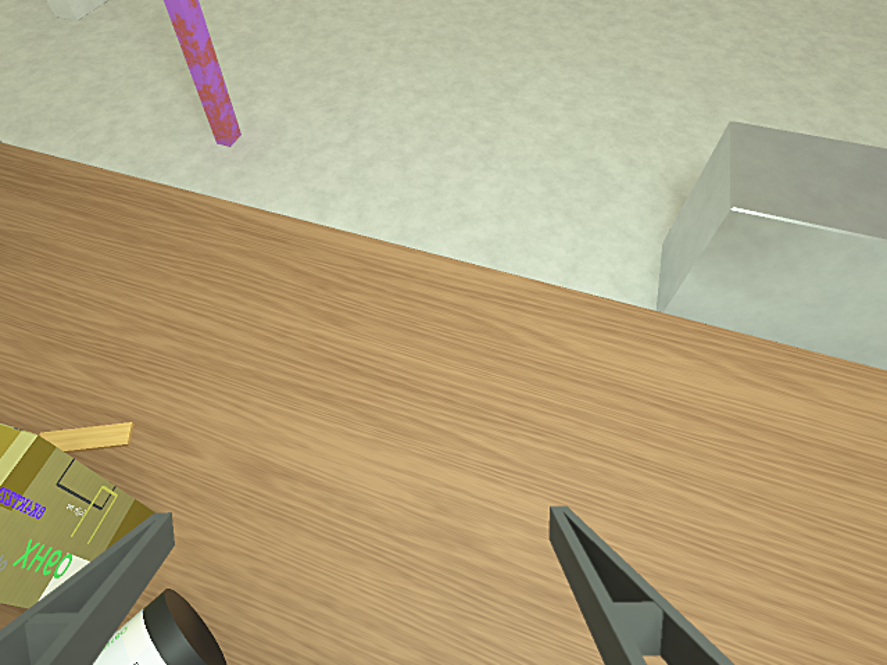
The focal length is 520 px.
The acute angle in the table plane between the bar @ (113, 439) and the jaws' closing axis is 6 deg.
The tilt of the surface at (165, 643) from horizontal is 5 deg.
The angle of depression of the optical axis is 57 deg.
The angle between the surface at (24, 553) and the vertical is 0 deg.
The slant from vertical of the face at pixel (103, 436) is 90 deg.
